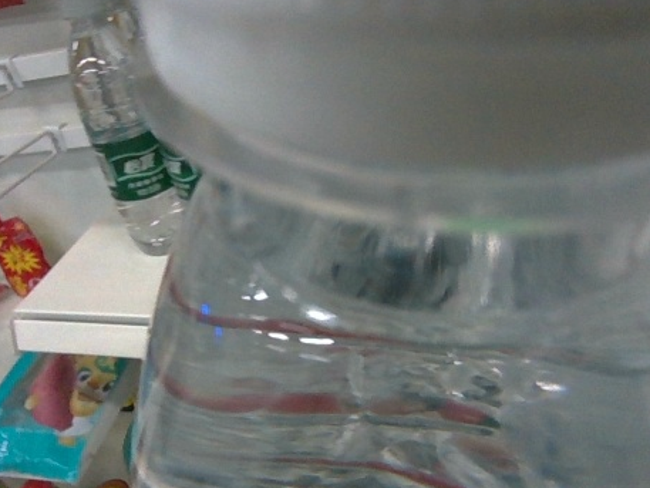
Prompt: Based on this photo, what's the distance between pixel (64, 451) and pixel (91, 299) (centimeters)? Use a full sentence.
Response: Pixel (64, 451) and pixel (91, 299) sit about 24.3cm from each other.

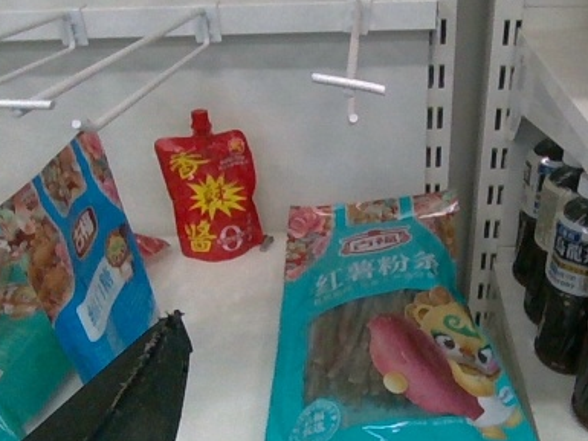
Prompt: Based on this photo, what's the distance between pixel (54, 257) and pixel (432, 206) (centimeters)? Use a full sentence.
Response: Pixel (54, 257) and pixel (432, 206) sit about 41.9cm from each other.

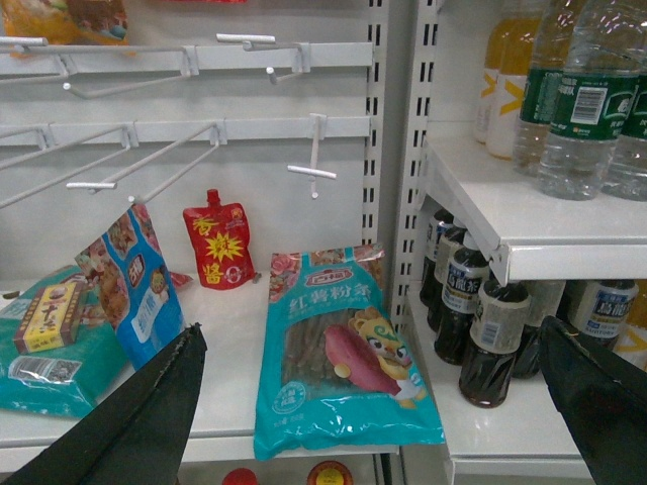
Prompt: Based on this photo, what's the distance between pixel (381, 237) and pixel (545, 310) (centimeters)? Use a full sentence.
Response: Pixel (381, 237) and pixel (545, 310) sit about 31.5cm from each other.

